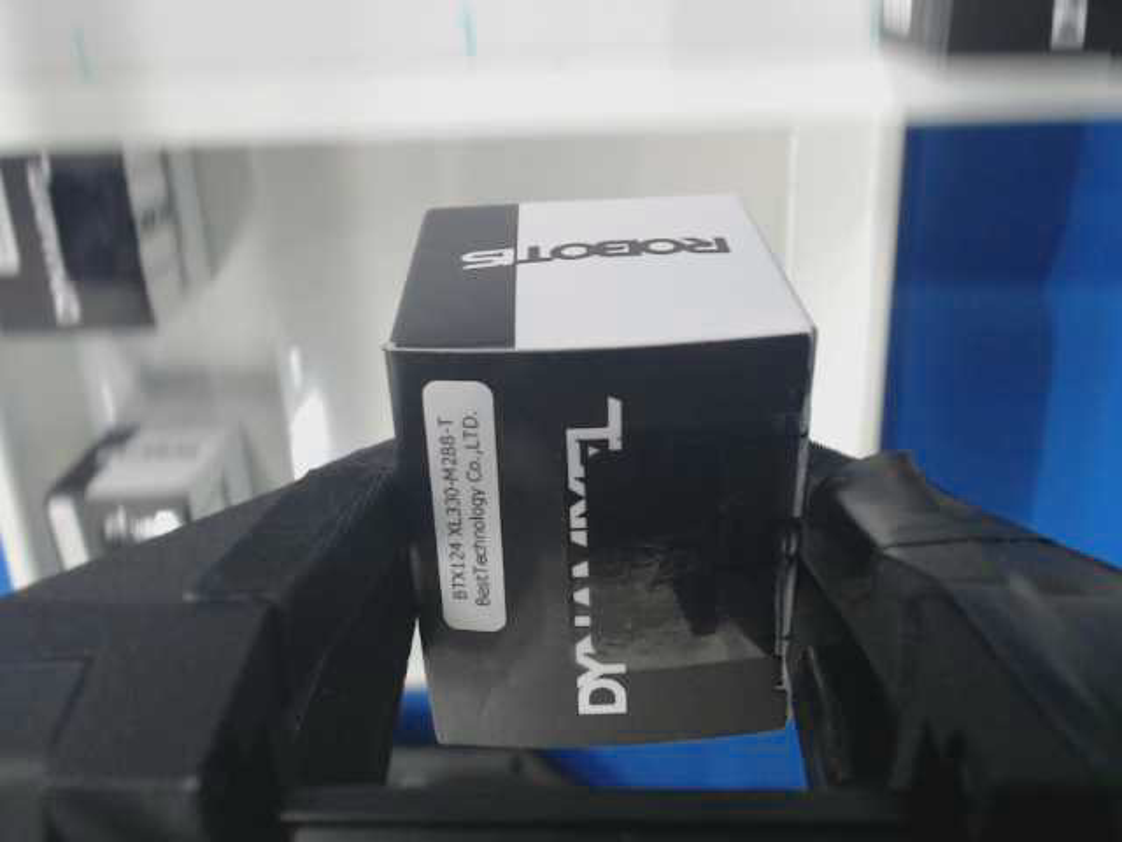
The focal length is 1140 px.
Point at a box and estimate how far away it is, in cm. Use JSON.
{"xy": [602, 358], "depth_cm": 12.4}
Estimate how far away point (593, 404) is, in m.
0.127
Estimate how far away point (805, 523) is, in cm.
12.1
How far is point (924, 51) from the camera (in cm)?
22.9
